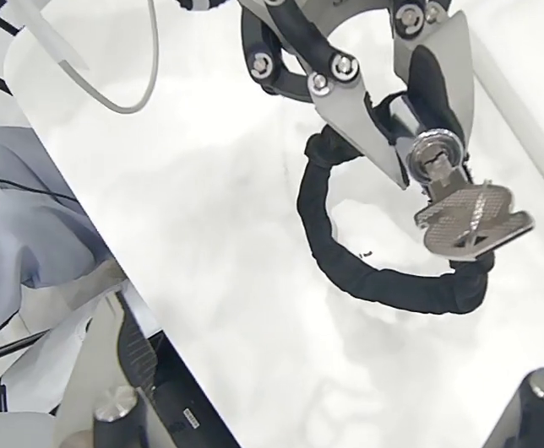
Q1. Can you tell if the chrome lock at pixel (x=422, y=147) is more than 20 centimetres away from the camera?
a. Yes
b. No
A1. b

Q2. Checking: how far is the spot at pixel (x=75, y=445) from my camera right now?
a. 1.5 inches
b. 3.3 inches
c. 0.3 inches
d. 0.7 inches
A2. b

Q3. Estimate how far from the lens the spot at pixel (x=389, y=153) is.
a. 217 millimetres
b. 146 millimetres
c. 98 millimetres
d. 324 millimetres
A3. b

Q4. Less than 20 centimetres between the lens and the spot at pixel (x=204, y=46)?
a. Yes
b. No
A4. b

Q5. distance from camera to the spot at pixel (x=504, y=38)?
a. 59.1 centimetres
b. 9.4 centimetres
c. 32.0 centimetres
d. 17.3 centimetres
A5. c

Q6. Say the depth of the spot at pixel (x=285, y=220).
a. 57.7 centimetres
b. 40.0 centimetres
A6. b

